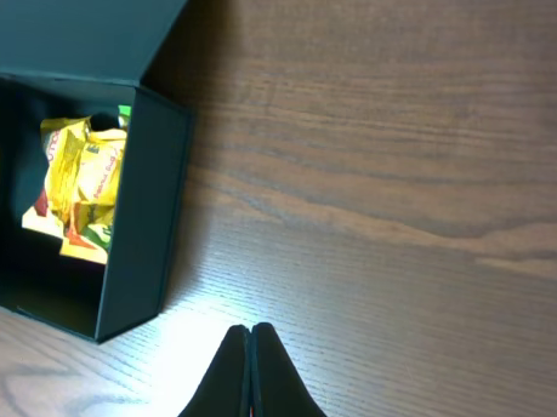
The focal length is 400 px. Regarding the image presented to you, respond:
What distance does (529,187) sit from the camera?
0.908ft

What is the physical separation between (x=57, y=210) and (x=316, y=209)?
221mm

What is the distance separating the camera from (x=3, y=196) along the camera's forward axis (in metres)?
0.372

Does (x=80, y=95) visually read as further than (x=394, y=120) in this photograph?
Yes

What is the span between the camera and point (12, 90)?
35.3cm

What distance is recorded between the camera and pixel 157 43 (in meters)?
0.269

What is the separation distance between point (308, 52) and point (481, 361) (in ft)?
0.847

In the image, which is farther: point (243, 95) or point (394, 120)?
point (243, 95)

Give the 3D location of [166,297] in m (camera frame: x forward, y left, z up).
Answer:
(0.339, 0.098, -0.078)

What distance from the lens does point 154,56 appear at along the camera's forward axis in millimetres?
265

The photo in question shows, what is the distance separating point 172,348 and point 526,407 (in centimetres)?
26.4

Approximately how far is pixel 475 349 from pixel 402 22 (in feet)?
0.787

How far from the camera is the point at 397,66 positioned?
0.298 metres

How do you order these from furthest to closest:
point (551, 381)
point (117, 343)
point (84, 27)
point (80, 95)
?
point (117, 343)
point (80, 95)
point (84, 27)
point (551, 381)

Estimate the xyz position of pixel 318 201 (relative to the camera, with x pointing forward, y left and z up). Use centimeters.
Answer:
(31.0, -3.0, 0.5)

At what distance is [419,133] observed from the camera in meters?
0.293

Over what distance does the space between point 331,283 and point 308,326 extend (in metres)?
0.039

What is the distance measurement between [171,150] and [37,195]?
0.552 feet

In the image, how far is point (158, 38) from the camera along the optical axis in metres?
0.271

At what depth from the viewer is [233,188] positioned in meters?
0.326

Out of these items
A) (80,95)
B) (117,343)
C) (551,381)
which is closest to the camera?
(551,381)

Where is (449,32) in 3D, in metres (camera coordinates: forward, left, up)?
(0.290, -0.121, 0.126)

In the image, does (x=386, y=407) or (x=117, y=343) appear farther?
(x=117, y=343)
